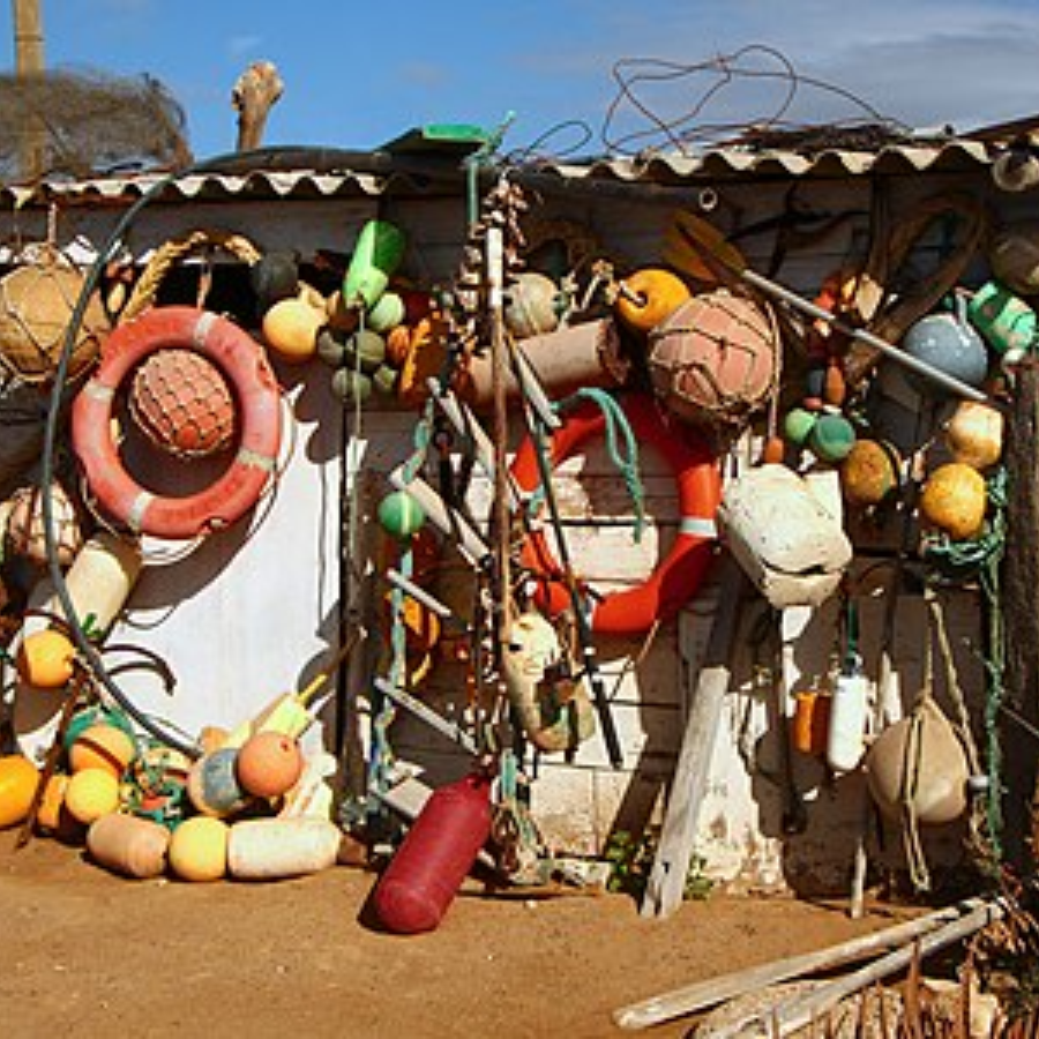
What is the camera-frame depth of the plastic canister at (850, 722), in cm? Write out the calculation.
Edges: (853, 672), (843, 773)
Actual size across the view ≈ 37.0 cm
Apparent size = √((853 − 843)² + (773 − 672)²) = 101 px
Focal length ≈ 1840 px
Distance = focal length × actual size ÷ apparent size = 1840 × 37.0 ÷ 101 = 674.1 cm
